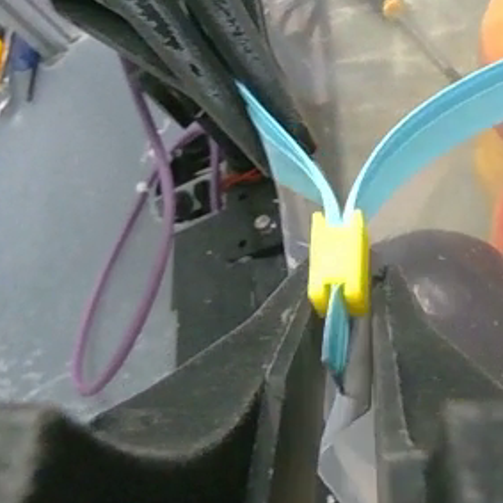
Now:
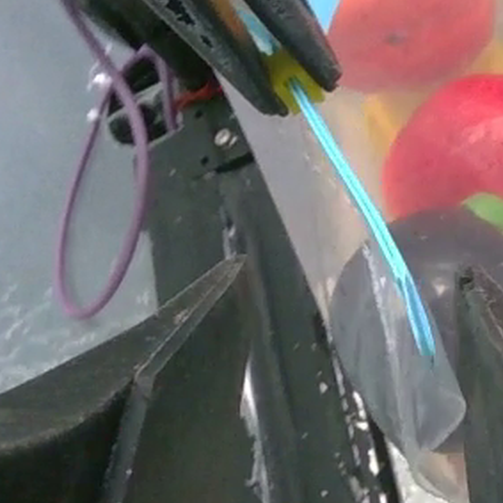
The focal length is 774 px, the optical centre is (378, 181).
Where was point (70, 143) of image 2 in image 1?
[116, 212]
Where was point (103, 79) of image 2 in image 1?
[154, 152]
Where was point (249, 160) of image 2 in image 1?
[282, 248]
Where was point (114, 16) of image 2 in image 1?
[168, 92]
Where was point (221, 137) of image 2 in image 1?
[260, 222]
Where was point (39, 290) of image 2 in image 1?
[63, 358]
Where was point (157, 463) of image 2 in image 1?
on the gripper
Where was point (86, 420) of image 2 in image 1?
on the gripper
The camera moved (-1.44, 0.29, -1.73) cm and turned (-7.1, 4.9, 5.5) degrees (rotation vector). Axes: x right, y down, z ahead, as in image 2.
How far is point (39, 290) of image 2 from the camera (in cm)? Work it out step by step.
In image 1: (63, 358)
Lens distortion: small
Corrected for the turn = (63, 358) rotated by (7.1, -4.9, -5.5) degrees = (6, 297)
Shift in x = 6 - 39 = -33 px
Pixels from centre = 6 - 378 = -372 px
Depth = (focal length * move right - pixels from centre * move ahead) / shift = (774 * (-1.44) - (-372) * (-1.73)) / (-33) = (-1114.56 - 643.56) / (-33) = -1758.12 / (-33) = 53.3 cm
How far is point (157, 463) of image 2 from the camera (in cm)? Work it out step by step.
In image 1: it moves with the camera, so can't triangulate
Estimated depth ≈ 8.6 cm
